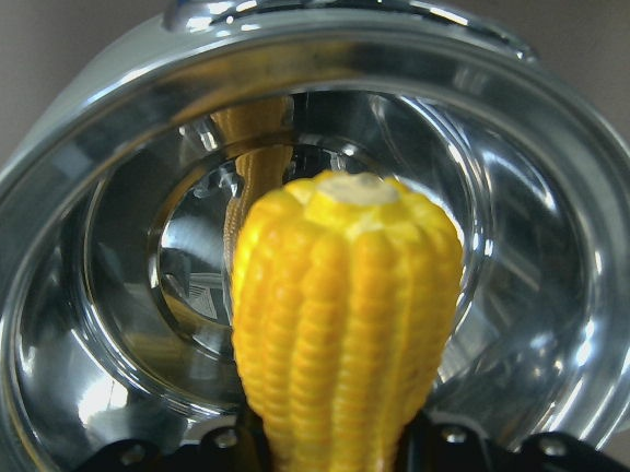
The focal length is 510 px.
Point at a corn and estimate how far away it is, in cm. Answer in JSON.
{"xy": [347, 274], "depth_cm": 10.1}
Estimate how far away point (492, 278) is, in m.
0.23
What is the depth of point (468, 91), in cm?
13.9
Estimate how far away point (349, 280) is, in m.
0.10
